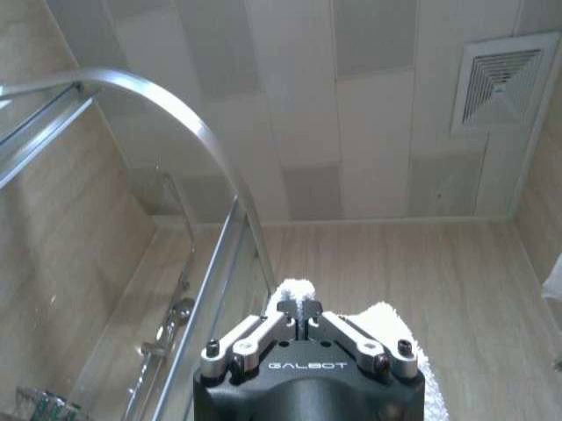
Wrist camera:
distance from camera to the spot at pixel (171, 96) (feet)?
2.9
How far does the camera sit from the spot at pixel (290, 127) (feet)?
4.3
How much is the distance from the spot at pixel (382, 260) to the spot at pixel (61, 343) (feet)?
4.7
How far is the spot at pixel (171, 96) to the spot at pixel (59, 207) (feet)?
2.5
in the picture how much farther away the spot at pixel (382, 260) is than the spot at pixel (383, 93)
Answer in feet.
0.6
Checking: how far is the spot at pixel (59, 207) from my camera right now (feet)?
4.0
